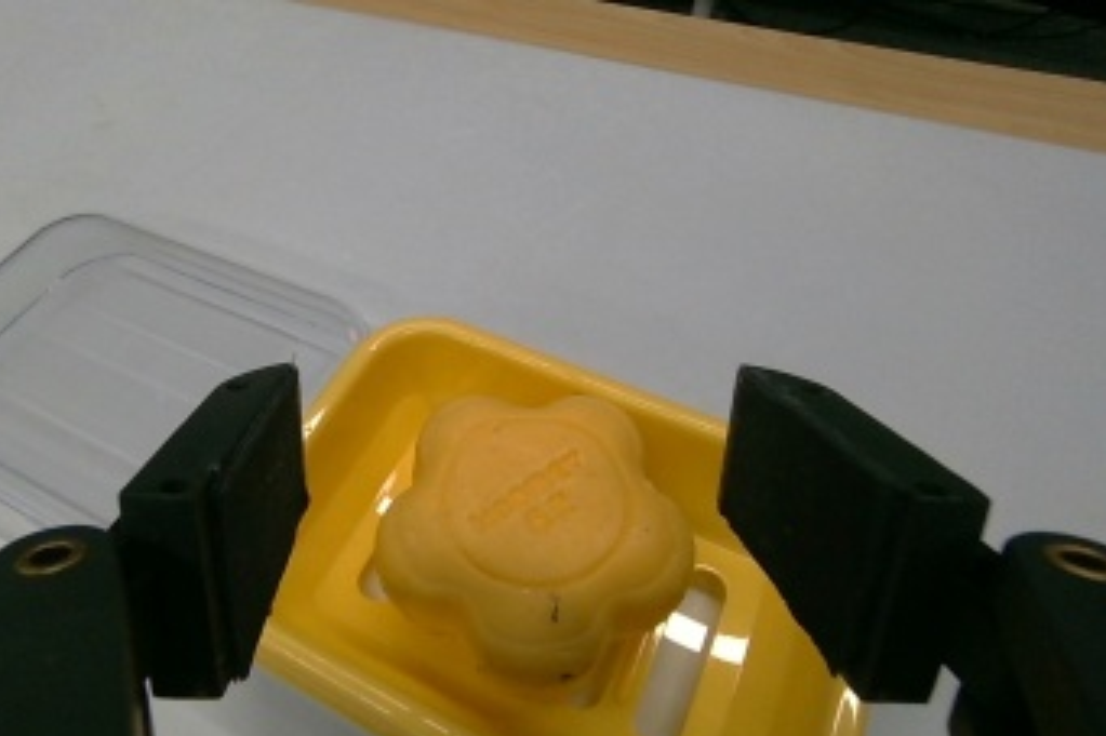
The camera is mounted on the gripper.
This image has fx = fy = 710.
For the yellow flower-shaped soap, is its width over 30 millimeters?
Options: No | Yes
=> Yes
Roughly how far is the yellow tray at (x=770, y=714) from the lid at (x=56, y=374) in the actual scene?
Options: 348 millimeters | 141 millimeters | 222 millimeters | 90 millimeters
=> 222 millimeters
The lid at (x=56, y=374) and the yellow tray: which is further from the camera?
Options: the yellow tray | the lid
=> the lid
